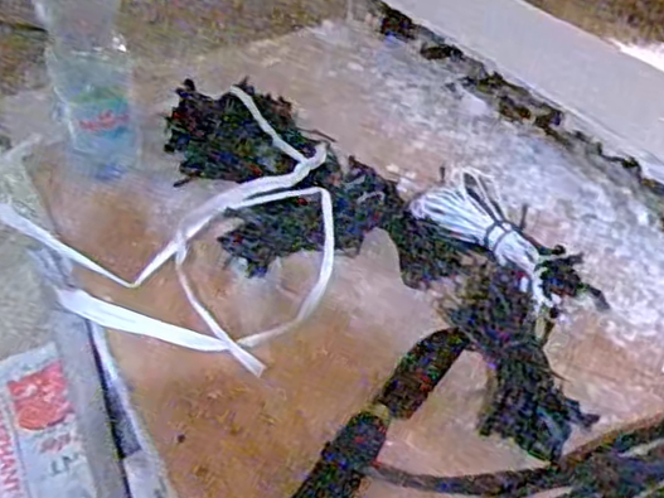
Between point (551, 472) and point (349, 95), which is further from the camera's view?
point (349, 95)

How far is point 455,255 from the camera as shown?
630mm

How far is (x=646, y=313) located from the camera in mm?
612

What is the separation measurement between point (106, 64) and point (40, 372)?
91.1 centimetres

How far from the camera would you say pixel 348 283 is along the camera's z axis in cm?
62.4

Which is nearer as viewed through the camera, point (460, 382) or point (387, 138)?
point (460, 382)

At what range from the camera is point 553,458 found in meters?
0.497

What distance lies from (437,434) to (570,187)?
1.012ft

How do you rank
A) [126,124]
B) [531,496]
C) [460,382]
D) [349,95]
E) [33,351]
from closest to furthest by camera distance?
1. [531,496]
2. [460,382]
3. [126,124]
4. [349,95]
5. [33,351]

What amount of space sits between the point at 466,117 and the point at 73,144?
1.253ft

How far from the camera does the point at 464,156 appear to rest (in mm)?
758

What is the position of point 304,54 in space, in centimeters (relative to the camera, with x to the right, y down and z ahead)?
(-3.1, -21.2, 88.7)

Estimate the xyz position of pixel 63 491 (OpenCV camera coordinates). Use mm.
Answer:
(-434, 391, 1283)

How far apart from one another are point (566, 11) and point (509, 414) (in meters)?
2.448

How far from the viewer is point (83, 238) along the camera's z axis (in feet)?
2.349

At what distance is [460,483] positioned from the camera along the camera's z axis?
49.3 centimetres

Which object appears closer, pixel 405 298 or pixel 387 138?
pixel 405 298

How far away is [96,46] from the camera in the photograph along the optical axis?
649 mm

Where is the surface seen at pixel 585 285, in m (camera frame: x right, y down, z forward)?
(0.193, 0.028, 0.628)

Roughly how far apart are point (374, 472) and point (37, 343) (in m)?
1.166

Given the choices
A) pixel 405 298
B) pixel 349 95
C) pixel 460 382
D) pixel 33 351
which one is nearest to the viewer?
pixel 460 382

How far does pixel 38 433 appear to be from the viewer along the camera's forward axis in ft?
4.495

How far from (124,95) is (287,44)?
26.6 cm
